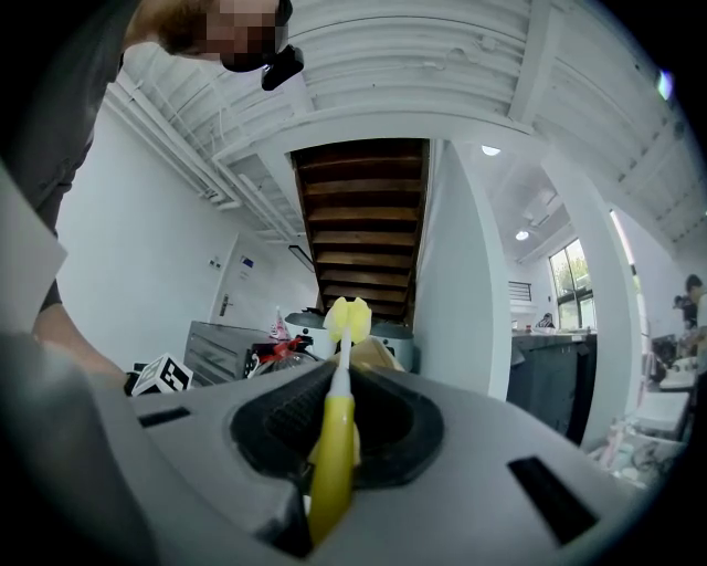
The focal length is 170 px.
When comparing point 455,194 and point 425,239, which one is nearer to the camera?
point 455,194

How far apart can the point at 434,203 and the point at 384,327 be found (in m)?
1.32

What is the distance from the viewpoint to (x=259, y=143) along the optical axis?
1.10m

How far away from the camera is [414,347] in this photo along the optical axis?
6.261 feet

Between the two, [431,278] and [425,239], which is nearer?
[431,278]

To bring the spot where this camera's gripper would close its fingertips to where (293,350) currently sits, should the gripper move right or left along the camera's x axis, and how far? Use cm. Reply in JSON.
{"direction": "left", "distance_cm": 25.0}

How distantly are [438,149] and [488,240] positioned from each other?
1.11 meters

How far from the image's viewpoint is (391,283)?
6.627 ft

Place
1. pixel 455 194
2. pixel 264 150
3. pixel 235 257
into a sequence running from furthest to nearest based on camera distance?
pixel 235 257
pixel 264 150
pixel 455 194

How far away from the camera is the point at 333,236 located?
1853mm

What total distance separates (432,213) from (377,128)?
1.01 metres

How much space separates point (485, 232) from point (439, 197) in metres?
0.91

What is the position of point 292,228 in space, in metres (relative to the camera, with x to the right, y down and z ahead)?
(-0.828, -0.849, 2.466)

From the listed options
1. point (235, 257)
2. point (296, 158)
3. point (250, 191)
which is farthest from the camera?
point (235, 257)

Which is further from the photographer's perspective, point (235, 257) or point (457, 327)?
point (235, 257)

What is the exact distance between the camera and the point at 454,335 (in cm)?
87.4

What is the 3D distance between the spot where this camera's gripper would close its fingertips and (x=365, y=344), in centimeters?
79.3

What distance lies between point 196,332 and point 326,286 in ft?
5.93

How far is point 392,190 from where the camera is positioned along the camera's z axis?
137.0 cm

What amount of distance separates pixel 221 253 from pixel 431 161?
2786 mm

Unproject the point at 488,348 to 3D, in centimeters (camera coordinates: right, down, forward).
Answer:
(57.3, 26.4, 51.8)

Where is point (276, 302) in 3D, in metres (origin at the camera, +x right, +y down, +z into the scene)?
(-1.423, 0.408, 3.306)

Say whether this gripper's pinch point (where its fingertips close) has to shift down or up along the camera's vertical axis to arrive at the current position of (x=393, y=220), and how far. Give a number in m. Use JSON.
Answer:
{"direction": "up", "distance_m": 0.668}

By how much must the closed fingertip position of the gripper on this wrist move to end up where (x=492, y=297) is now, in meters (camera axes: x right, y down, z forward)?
(0.606, 0.009, 0.444)

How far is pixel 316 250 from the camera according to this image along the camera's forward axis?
201.0 cm

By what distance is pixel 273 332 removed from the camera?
100.0 cm

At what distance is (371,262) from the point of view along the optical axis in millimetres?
1919
